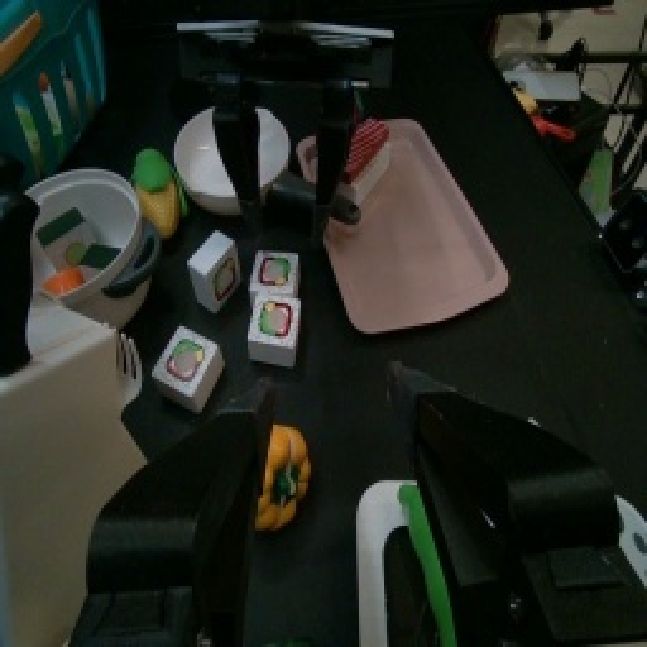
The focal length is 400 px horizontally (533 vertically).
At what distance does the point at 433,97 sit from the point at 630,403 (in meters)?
0.343

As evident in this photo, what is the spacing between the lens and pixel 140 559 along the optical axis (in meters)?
0.069

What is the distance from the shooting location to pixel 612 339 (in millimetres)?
323

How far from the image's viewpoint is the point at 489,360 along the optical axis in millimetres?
314

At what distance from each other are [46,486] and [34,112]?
32.9 centimetres

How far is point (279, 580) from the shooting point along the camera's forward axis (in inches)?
9.41

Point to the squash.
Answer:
(157, 183)

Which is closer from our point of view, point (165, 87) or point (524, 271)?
point (524, 271)

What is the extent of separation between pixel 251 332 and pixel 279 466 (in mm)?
93

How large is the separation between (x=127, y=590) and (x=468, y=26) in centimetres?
68.9

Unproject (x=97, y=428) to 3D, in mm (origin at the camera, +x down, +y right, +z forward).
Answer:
(39, -117, 203)

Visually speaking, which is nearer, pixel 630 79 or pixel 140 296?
pixel 140 296

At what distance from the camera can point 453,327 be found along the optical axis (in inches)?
12.98

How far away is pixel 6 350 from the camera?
0.158 m

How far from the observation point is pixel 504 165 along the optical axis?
0.435 m

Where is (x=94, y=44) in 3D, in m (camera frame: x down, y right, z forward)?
(-0.249, -0.269, 0.458)

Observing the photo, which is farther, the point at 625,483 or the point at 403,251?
the point at 403,251

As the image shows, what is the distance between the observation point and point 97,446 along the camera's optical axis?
0.205 meters

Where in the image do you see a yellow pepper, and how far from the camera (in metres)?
(286, 476), 0.235 metres

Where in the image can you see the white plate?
(216, 165)
